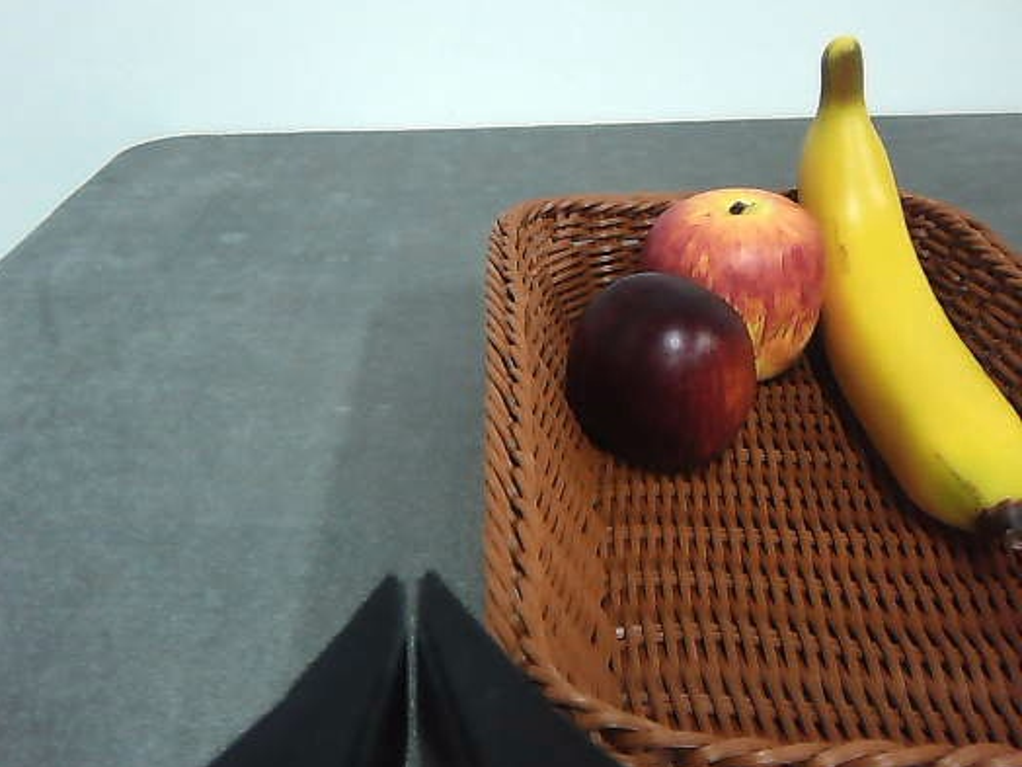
**Question:** Would it be false to say the banana @ [946, 430] is to the right of the red-yellow apple @ [742, 241] from the camera's view?
1. no
2. yes
**Answer:** 1

**Question:** Cutting the print down the middle and keeping only the right piece, would you still have most of the wicker basket @ [794, 650]?
1. no
2. yes
**Answer:** 2

**Question:** If the banana @ [946, 430] were mistakenly moved to exactly where the dark purple-red fruit @ [660, 356] is, would it shift to the left or right?
1. left
2. right
**Answer:** 1

